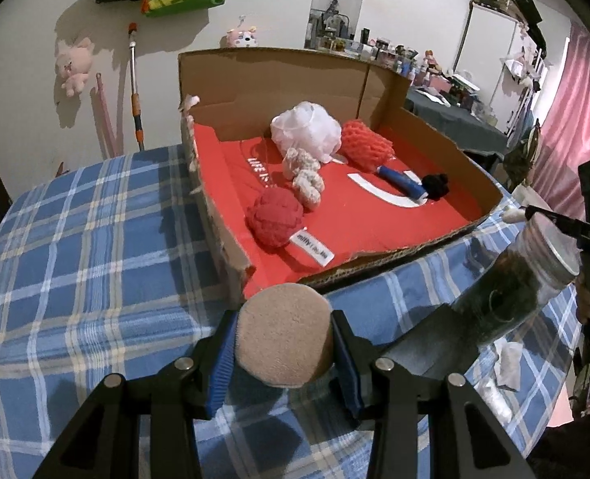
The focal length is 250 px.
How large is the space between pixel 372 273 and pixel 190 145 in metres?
0.186

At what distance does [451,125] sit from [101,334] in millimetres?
1221

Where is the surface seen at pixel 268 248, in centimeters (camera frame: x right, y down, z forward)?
(-2.1, 0.7, 20.0)

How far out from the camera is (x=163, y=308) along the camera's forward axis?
159 millimetres

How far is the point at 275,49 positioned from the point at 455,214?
331 mm

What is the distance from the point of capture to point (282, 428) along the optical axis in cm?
12.0

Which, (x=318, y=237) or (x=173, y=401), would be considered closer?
(x=173, y=401)

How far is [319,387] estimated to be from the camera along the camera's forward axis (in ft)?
0.460

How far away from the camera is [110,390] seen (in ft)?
0.168

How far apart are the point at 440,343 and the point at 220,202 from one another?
0.616 feet

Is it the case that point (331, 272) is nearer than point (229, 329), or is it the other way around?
point (229, 329)

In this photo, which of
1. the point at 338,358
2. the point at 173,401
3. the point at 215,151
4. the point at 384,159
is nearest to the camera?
the point at 173,401

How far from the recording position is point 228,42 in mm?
816

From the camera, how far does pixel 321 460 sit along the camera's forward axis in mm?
107

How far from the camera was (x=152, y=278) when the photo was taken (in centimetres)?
17.4

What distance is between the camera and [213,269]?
0.622 feet

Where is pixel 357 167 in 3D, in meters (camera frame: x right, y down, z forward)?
(0.087, -0.100, 0.332)
